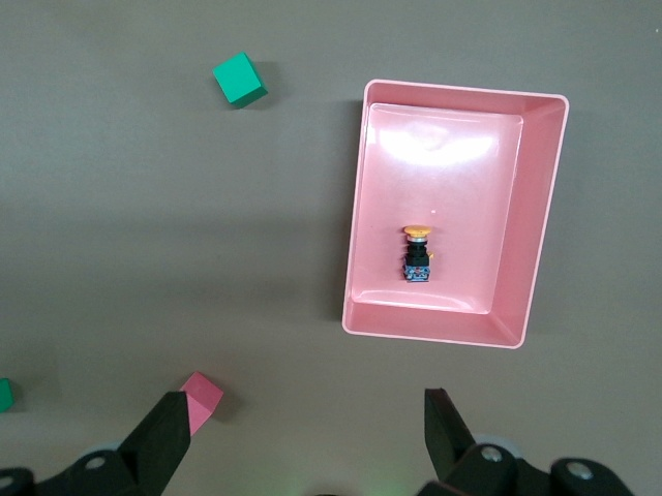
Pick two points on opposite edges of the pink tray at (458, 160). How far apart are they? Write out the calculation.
Real size ≈ 32.1 cm
Edges: (443, 341), (467, 88)
Size in pixels = √((467 − 443)² + (341 − 88)²) = 254 px
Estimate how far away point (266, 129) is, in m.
0.578
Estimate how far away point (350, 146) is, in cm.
57.7
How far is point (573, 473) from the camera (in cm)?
9.3
